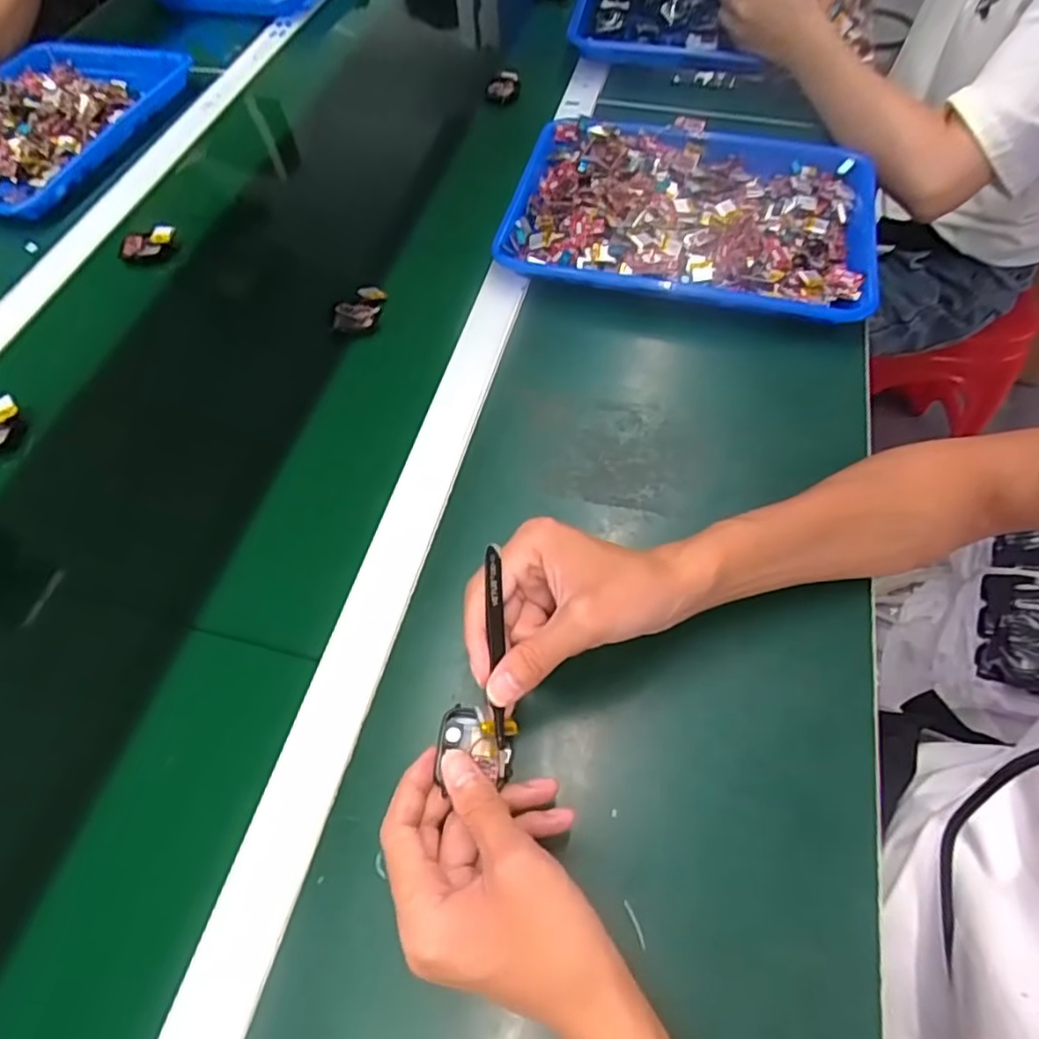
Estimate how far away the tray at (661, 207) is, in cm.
61.6
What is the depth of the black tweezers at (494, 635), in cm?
33.9
